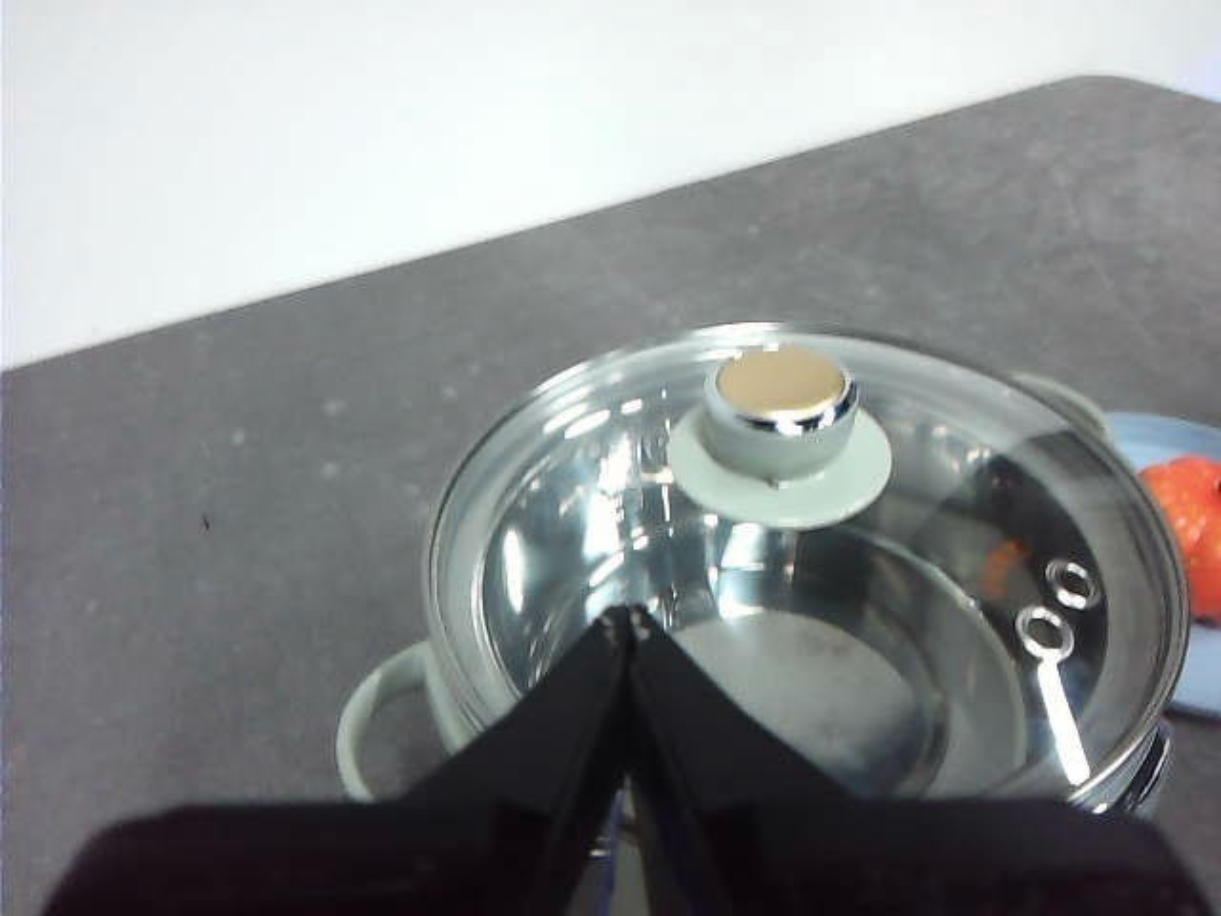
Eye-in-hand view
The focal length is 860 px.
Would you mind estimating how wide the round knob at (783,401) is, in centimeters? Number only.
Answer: 4.4
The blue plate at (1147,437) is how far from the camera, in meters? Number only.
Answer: 0.493
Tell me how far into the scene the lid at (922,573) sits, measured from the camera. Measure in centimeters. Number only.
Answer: 35.7
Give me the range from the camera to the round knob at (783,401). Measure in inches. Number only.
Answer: 9.8
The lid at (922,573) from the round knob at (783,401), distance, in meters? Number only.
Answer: 0.146
